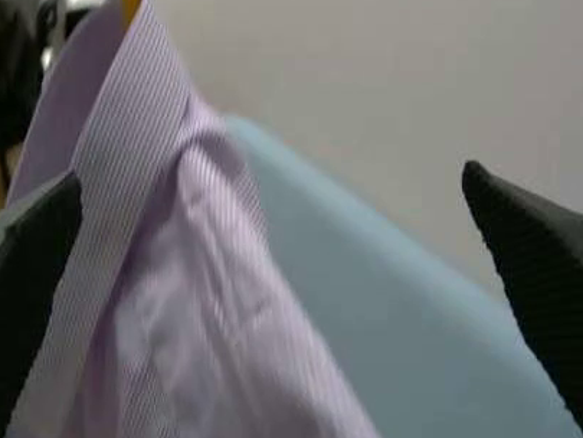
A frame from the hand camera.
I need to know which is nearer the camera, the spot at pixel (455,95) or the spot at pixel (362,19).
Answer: spot at pixel (455,95)
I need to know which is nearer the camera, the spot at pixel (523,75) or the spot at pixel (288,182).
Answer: spot at pixel (523,75)
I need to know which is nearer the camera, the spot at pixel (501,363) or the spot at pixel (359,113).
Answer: spot at pixel (501,363)
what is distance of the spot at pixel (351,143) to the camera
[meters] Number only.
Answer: 1.126
